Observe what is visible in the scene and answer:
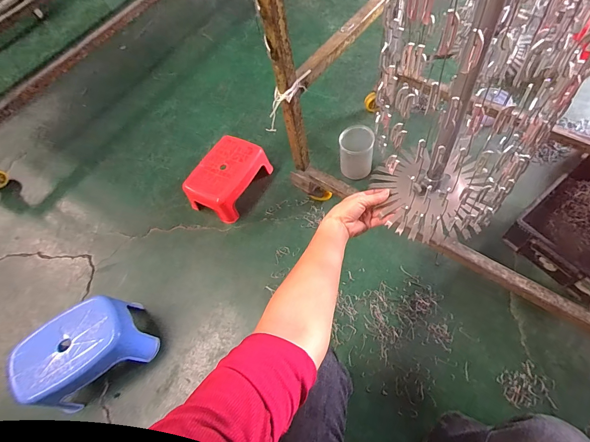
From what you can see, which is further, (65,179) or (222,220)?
(65,179)

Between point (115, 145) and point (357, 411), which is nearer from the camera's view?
point (357, 411)

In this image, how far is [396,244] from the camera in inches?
36.02

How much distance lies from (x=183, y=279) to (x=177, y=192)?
28.9cm

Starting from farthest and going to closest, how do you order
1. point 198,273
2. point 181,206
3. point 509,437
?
point 181,206, point 198,273, point 509,437

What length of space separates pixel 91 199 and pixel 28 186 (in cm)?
21.6

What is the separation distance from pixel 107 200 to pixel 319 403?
1.003 m

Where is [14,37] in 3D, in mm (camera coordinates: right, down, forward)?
(-1209, -800, 1561)

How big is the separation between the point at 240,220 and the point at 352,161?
38.1cm

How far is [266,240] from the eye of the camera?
0.976 metres

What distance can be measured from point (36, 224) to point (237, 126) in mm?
698

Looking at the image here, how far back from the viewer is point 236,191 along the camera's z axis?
3.226ft

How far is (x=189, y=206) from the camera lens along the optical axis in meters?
1.058

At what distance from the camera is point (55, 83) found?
49.39 inches

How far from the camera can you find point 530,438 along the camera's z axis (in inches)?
13.82

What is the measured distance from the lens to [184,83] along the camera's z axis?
1.398 metres

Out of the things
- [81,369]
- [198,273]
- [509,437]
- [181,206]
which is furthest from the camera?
[181,206]

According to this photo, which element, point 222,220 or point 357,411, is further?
point 222,220

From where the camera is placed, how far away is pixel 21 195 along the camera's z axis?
1.155 metres

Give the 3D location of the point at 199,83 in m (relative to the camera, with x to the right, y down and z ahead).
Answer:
(-0.381, -0.559, 1.389)

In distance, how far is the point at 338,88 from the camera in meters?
1.270

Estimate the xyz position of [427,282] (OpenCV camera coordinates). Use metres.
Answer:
(0.353, 0.164, 0.848)

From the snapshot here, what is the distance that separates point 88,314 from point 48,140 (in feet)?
2.830
